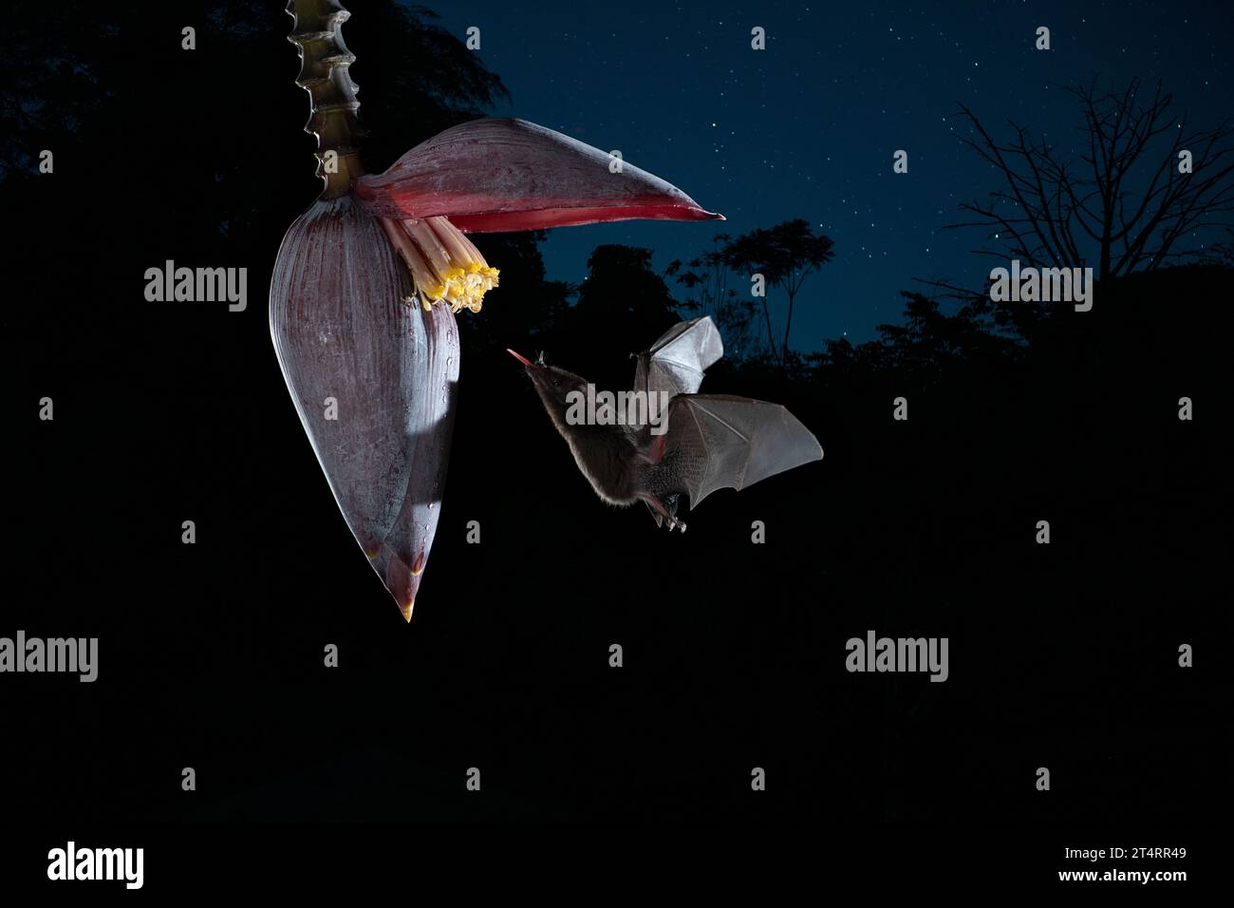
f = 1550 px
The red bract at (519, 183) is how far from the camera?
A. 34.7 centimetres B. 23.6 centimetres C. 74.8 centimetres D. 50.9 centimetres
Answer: D
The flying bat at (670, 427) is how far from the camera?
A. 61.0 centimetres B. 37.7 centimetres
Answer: A
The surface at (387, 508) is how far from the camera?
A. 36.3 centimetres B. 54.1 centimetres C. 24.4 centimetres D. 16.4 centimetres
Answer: B
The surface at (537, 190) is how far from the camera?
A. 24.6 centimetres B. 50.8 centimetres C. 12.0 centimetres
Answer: B
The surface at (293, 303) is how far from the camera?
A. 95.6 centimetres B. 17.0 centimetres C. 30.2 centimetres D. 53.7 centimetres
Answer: D
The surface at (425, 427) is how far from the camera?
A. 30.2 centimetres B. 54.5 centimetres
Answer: B
